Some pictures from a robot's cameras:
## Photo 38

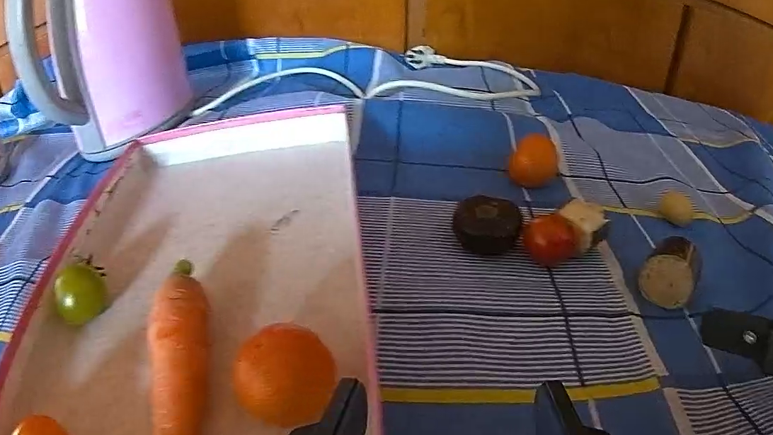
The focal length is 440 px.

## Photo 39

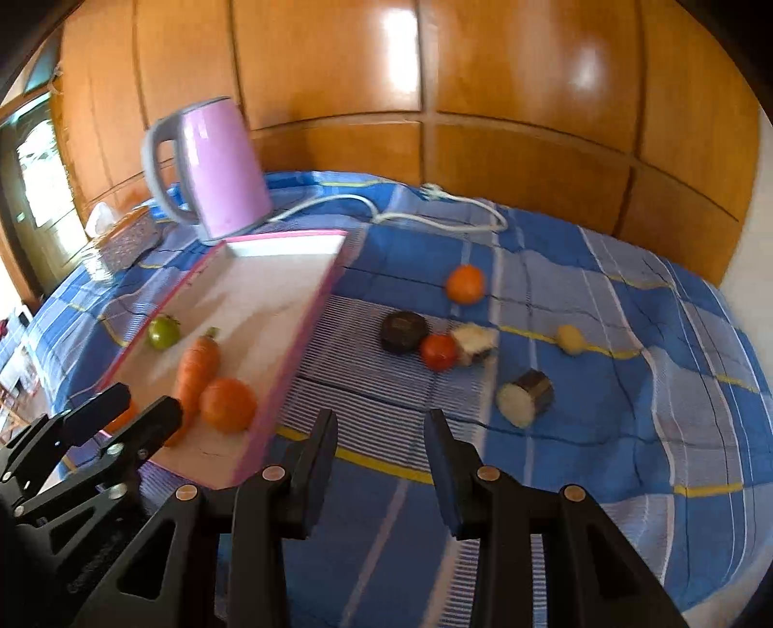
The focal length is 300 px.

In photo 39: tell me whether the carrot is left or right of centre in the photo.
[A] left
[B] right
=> A
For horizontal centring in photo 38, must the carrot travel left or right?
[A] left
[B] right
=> B
